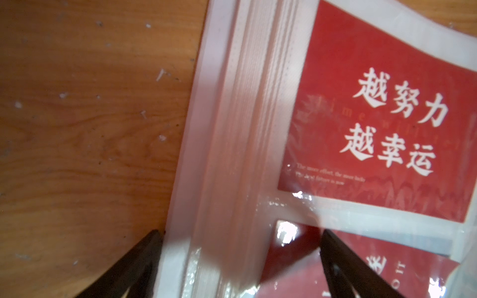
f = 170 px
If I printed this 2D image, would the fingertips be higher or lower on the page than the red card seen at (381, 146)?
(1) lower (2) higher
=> 1
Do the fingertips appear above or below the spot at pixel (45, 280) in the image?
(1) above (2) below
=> 1
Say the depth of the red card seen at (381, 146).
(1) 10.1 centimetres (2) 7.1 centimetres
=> 1
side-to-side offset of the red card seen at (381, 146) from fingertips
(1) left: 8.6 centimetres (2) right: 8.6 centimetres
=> 2
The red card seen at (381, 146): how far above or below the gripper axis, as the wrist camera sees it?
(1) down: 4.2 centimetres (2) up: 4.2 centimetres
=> 2
